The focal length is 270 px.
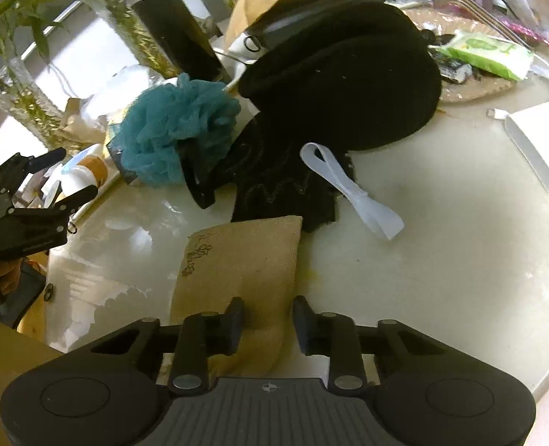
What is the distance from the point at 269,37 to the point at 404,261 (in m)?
0.315

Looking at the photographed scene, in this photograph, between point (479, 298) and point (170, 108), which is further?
point (170, 108)

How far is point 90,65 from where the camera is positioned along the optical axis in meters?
0.690

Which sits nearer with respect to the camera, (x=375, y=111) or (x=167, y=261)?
(x=375, y=111)

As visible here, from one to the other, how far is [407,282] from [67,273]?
15.53 inches

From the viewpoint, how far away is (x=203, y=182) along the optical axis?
0.232m

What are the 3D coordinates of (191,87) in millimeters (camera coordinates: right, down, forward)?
(-73, -123, 218)

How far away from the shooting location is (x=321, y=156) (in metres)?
0.196

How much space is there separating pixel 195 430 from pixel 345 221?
6.35 inches

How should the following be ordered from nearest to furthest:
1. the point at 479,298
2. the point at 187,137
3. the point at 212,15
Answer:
the point at 479,298, the point at 187,137, the point at 212,15

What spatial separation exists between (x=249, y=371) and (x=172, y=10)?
1.251 feet

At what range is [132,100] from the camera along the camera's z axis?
377 millimetres

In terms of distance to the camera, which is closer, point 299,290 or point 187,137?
point 299,290

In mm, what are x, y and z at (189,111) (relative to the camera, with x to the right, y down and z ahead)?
(-72, -96, 213)

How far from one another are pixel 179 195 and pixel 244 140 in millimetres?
86

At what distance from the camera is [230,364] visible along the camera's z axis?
0.452 feet

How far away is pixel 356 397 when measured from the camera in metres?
0.050

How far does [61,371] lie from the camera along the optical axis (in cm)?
4.4

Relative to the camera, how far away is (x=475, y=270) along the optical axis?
0.132m

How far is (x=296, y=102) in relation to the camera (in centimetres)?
16.4

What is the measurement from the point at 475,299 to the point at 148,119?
0.926ft

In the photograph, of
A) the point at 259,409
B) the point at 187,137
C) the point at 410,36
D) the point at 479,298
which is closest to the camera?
the point at 259,409

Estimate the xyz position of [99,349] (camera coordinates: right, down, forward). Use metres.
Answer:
(-0.050, 0.036, 0.061)
